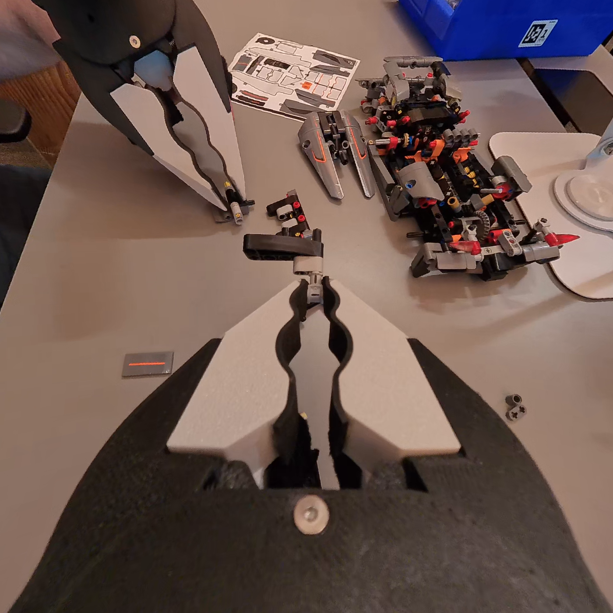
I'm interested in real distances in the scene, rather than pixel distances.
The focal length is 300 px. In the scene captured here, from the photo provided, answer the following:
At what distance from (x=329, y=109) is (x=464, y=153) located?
0.548 feet

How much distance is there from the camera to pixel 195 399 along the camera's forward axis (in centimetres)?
7.4

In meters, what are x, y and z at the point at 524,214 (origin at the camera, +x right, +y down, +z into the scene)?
(0.223, -0.094, 0.297)

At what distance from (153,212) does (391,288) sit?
0.735 ft

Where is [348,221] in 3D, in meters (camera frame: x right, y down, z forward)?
(0.041, -0.081, 0.284)

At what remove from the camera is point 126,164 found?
11.72 inches

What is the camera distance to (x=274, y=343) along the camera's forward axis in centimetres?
9.2

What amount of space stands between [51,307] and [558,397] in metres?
0.390

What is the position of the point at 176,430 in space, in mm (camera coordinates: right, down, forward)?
(-29, 28, 67)

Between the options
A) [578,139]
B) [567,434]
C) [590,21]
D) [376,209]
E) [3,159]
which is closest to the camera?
[567,434]

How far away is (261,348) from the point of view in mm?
90

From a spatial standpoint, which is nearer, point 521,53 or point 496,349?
point 496,349

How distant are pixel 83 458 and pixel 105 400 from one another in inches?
1.38

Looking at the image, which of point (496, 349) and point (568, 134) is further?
point (568, 134)

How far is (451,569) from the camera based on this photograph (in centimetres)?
4.2

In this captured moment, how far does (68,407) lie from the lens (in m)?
0.199

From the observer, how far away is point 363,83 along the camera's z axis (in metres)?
0.338

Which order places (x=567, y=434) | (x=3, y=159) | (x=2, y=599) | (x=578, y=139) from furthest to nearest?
(x=3, y=159) → (x=578, y=139) → (x=567, y=434) → (x=2, y=599)

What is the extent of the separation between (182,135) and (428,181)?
258mm

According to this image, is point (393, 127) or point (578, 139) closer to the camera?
point (393, 127)

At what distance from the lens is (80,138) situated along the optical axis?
309 millimetres

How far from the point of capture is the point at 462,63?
1.393ft

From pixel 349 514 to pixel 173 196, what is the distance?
0.303 metres
